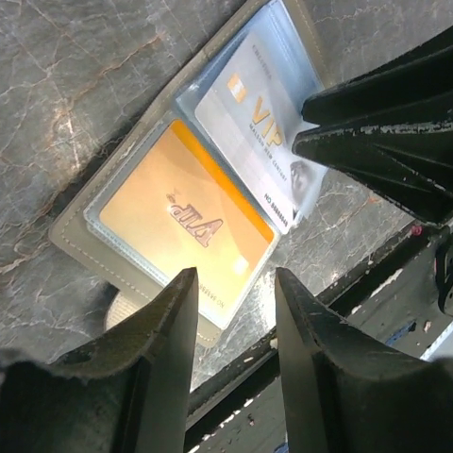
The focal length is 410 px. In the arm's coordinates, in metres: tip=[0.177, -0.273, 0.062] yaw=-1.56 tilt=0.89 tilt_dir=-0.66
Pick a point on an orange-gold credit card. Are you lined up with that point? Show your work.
Orange-gold credit card: pixel (177, 212)
Where the gripper would land if lowered vertically: (178, 252)
Gap right in the image ≈ 0.001 m
Gap up in the image ≈ 0.018 m
Image right, in the arm's axes = (cos(yaw), sin(yaw)) = (cos(-1.56), sin(-1.56)) = (0.011, -1.000)
Image up, in the arm's axes = (-sin(yaw), cos(yaw)) = (1.000, 0.011)
Move = gap right · image right + gap up · image up = 0.001 · (0.011, -1.000) + 0.018 · (1.000, 0.011) = (0.018, -0.001) m
Goal = tip + move = (0.177, -0.273) + (0.018, -0.001) = (0.195, -0.274) m
Length of the move = √(0.018² + (-0.001)²) = 0.018 m
Lined up (within 0.02 m)? 0.018 < 0.02, so yes
